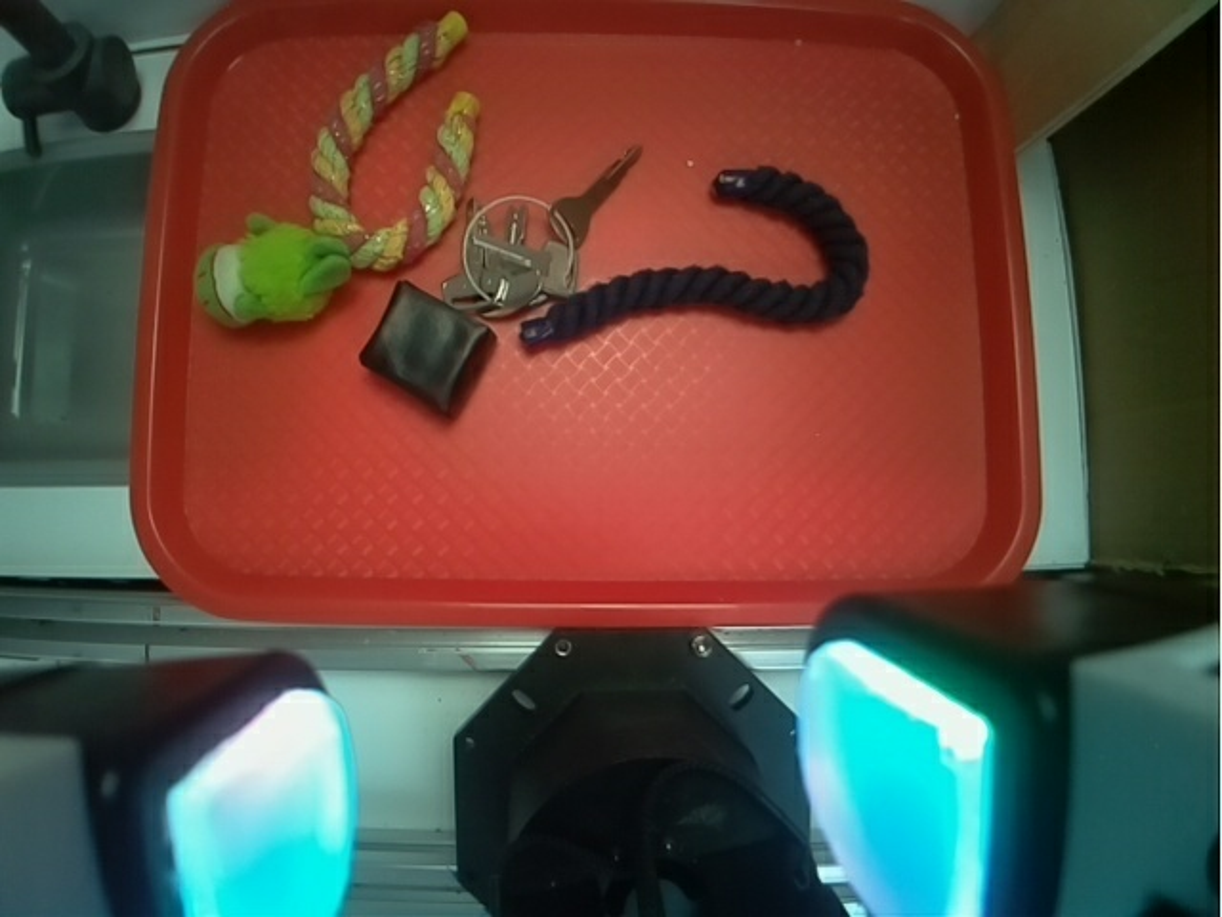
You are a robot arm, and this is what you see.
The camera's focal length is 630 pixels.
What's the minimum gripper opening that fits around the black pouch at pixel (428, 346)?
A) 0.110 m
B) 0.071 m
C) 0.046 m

C

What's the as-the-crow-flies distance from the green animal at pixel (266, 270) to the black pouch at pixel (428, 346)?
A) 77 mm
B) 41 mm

A

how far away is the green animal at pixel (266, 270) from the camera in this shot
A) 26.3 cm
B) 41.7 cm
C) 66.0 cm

A

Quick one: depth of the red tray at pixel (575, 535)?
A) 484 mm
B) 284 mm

B

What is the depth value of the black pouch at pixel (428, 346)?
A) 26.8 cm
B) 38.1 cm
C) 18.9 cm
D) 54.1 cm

A

